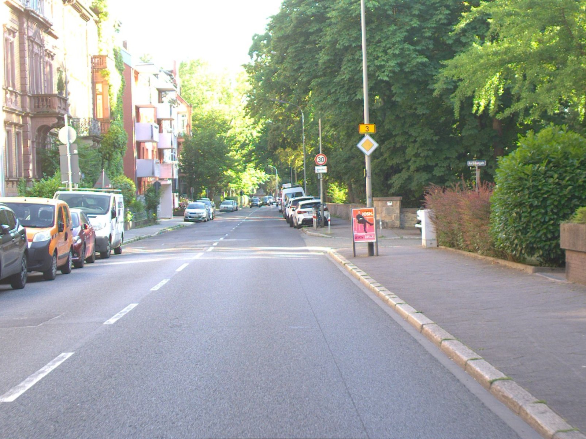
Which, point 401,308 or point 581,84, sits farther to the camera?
point 581,84

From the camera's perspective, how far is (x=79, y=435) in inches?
315

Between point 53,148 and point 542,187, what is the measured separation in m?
35.8

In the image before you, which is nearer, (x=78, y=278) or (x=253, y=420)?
(x=253, y=420)

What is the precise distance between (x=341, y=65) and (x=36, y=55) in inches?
565

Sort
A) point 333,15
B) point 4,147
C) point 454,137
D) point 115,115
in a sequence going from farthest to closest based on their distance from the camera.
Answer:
point 115,115
point 454,137
point 333,15
point 4,147

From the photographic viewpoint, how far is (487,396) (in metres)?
10.2

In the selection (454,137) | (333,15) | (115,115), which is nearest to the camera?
(333,15)

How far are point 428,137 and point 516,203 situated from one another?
33.7 meters

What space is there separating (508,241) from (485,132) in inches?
1260

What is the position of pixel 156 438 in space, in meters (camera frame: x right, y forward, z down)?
(-0.87, 8.04, 1.39)

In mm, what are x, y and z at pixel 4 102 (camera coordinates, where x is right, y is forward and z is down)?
(-10974, 47563, -4427)

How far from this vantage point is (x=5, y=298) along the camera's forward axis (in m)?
21.0

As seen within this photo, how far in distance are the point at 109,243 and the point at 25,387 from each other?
25987 millimetres

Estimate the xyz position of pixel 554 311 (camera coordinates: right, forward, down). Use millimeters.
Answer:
(3331, 16020, 1161)

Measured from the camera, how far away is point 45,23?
5501cm

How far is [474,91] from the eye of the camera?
155 ft

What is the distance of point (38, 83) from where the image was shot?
174 feet

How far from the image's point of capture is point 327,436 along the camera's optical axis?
8164mm

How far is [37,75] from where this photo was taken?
52.8 metres

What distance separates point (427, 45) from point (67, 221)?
30526 mm

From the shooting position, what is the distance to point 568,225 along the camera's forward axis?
22553 mm
